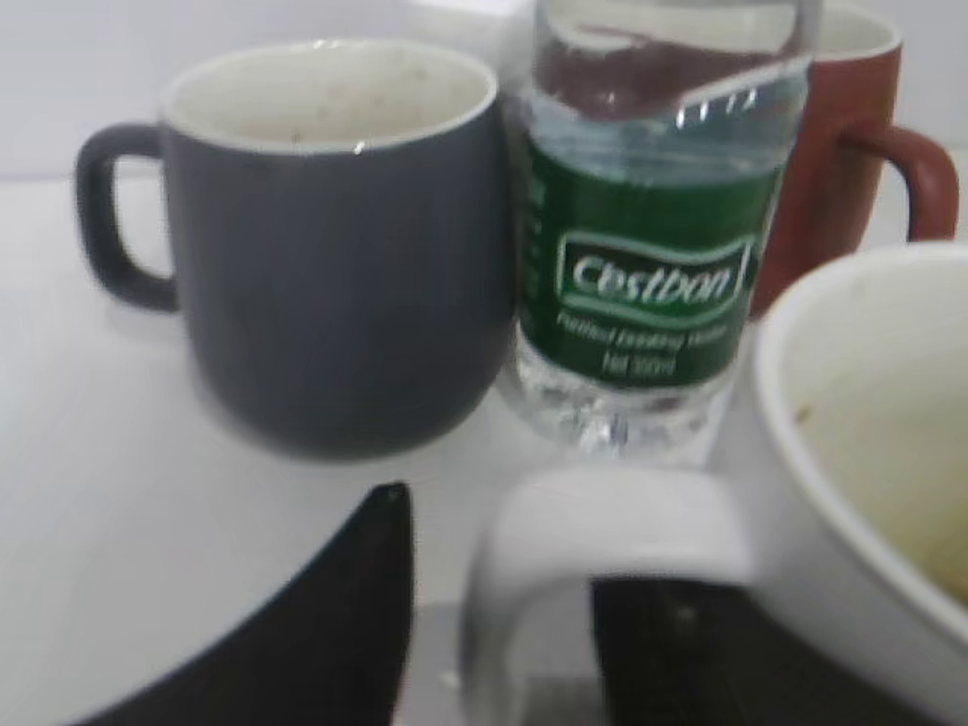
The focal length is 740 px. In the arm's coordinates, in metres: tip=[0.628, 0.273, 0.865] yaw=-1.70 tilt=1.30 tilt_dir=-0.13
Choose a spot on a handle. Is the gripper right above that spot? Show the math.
Handle: at (605, 522)
Going straight down, the gripper lands at: (493, 665)
Error right in the image ≈ 0.015 m
Error up in the image ≈ -0.009 m, ignoring height (the point only appears above the landing spot because of the viewpoint)
Image right, in the arm's axes = (cos(yaw), sin(yaw)) = (cos(-1.70), sin(-1.70)) = (-0.129, -0.992)
Image up, in the arm's axes = (-sin(yaw), cos(yaw)) = (0.992, -0.129)
Move = error right · image right + error up · image up = 0.015 · (-0.129, -0.992) + (-0.009) · (0.992, -0.129) = (-0.011, -0.014) m
New position = tip + move = (0.628, 0.273) + (-0.011, -0.014) = (0.617, 0.259) m
Length of the move = √((-0.011)² + (-0.014)²) = 0.018 m
Lined up (within 0.02 m)? 0.018 < 0.02, so yes
